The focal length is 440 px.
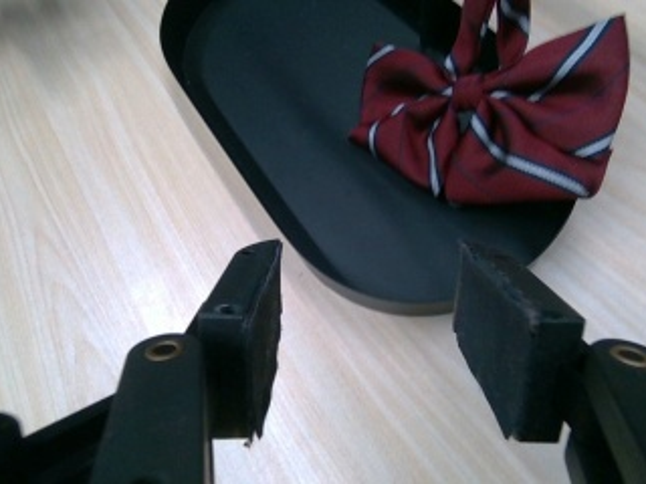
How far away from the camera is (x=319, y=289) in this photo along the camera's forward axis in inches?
9.10

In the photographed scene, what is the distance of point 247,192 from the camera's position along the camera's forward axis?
263 mm

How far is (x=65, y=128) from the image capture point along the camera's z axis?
312 mm

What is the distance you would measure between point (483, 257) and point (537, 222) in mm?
147

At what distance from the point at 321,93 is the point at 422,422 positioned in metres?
0.20

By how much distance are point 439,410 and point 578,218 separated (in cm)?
11.9

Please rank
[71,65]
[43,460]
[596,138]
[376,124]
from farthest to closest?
1. [71,65]
2. [376,124]
3. [596,138]
4. [43,460]

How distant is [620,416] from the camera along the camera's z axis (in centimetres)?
5.5

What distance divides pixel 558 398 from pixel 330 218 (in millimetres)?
179

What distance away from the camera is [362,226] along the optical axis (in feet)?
0.78

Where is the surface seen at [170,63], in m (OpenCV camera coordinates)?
(-0.101, -0.119, 0.291)

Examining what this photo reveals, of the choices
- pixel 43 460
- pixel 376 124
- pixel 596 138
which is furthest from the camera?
pixel 376 124

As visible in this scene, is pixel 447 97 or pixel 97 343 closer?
pixel 447 97

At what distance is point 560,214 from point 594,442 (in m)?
0.16

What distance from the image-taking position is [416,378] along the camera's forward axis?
0.21 metres

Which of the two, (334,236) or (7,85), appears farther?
(7,85)

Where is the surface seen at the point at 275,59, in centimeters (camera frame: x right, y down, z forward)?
(-3.2, -12.3, 29.6)

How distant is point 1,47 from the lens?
362 millimetres

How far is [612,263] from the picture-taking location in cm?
20.9

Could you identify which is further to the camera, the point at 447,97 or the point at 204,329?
the point at 447,97

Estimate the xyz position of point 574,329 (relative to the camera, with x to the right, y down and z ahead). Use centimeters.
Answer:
(4.0, 1.4, 6.9)

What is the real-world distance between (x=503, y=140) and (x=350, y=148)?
88 mm

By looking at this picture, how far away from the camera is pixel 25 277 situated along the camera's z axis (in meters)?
0.27
